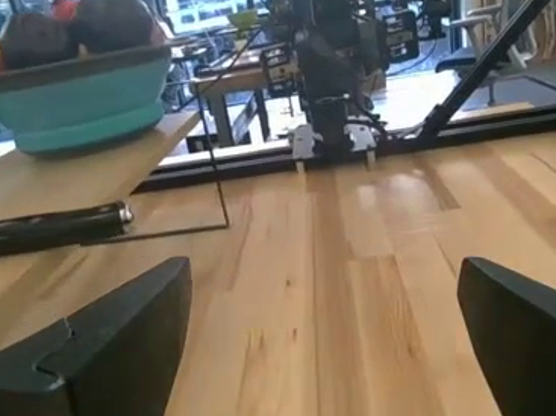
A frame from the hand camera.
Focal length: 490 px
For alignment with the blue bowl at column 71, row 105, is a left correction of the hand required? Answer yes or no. Yes.
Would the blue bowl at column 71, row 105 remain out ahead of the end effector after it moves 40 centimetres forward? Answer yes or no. No.
